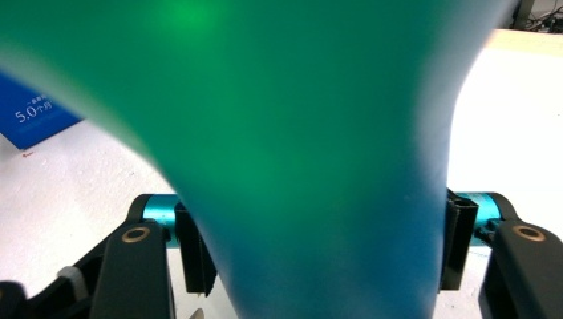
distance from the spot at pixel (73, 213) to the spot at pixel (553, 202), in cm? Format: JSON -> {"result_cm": 30}
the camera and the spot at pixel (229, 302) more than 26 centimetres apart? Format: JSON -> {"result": false}
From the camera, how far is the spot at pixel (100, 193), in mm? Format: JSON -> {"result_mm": 222}
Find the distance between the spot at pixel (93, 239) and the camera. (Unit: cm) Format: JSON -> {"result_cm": 19}
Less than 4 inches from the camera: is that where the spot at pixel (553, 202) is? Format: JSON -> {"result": false}
